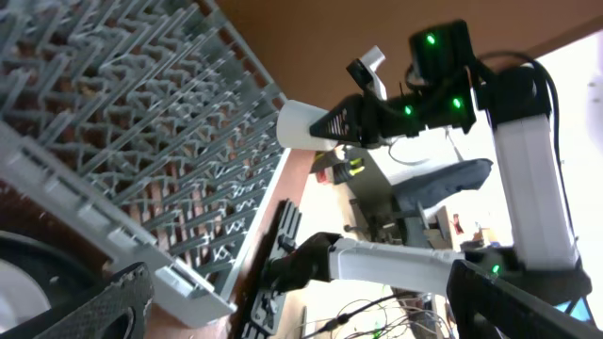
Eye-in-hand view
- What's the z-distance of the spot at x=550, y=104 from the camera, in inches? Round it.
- 13 in or so.
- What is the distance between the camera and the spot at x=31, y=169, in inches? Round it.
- Approximately 12 in.
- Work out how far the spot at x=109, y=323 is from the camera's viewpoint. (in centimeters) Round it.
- Depth: 8 cm.
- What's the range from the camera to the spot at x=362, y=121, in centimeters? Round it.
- Its depth is about 39 cm.
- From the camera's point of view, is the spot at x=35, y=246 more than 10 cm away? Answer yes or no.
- yes
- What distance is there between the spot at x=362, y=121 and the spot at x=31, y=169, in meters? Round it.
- Roughly 0.37 m in a straight line.
